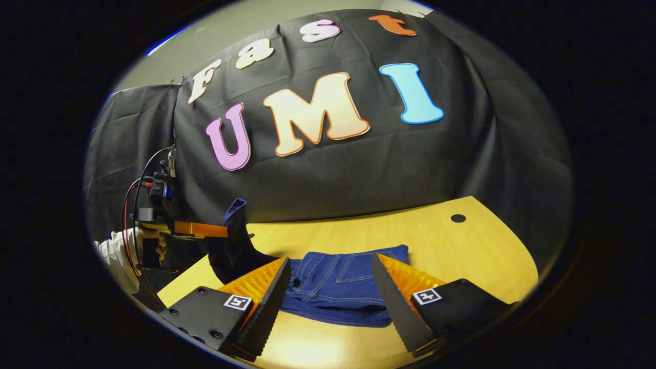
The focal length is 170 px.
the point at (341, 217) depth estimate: 713 millimeters.
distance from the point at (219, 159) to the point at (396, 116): 845 millimeters.
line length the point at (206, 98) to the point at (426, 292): 1114 millimeters.
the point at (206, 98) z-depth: 581 millimeters.
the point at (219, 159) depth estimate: 700 millimeters.
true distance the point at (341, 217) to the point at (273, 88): 708 millimeters.
